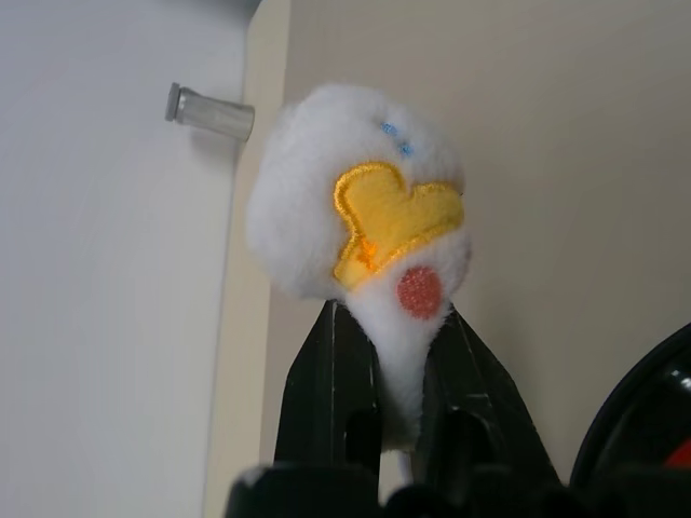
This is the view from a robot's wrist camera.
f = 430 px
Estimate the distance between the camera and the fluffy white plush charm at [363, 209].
roughly 0.072 metres
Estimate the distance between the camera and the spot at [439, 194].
roughly 0.074 metres
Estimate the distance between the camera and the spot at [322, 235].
roughly 0.072 metres
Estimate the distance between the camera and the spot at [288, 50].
roughly 0.477 metres
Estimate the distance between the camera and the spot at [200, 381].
roughly 0.541 metres
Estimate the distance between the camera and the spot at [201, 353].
roughly 0.548 metres
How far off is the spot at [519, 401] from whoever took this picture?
roughly 0.063 metres
